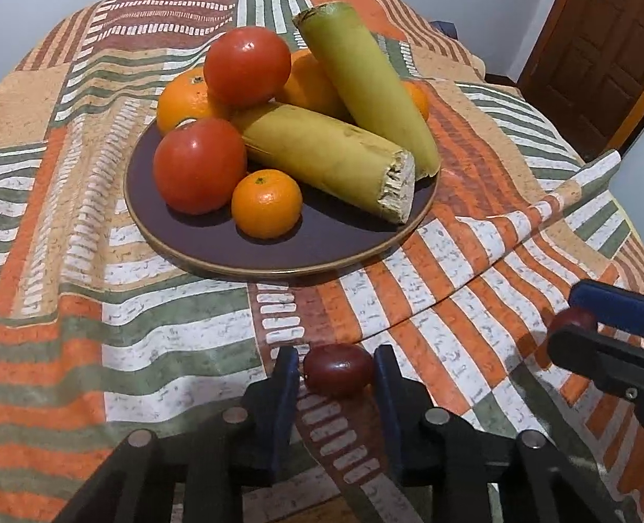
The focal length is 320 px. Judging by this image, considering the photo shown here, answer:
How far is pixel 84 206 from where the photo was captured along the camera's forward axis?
0.144 m

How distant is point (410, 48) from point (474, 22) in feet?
5.046

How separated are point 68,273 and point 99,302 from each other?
23mm

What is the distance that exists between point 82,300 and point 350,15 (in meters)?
0.189

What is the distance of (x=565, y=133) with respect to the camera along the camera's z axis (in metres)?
1.416

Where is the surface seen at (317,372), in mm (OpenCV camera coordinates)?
(-2, 40, 111)

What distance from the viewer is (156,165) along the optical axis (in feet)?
0.448

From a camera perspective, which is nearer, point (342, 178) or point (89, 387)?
point (89, 387)

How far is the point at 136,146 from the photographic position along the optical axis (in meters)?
0.175

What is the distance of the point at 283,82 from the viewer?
151 mm

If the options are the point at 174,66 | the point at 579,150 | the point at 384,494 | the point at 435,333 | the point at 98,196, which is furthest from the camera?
the point at 579,150

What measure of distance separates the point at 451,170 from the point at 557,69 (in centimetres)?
202.1

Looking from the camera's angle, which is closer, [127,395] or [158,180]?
[127,395]

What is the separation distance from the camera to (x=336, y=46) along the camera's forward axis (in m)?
0.134

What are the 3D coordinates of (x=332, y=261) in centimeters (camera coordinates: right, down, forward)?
(0.4, 0.0, 13.8)

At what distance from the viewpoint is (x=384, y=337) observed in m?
0.130

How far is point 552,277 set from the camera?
0.149m

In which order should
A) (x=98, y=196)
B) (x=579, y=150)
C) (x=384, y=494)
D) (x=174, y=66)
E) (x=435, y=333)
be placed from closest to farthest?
(x=384, y=494) < (x=435, y=333) < (x=98, y=196) < (x=174, y=66) < (x=579, y=150)

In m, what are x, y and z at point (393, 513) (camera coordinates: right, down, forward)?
(0.023, 0.086, 0.082)

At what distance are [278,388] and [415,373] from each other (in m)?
0.059

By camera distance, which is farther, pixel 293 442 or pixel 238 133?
pixel 238 133

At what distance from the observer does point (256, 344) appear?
124 millimetres

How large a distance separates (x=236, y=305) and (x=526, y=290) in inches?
5.65
